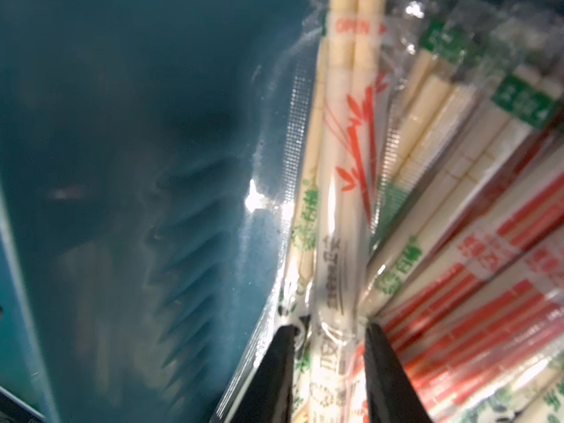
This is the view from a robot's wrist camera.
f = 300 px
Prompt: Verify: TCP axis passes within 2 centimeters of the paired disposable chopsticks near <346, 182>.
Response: No

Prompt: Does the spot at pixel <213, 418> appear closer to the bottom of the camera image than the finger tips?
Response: Yes

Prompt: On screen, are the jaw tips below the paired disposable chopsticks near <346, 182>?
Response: Yes

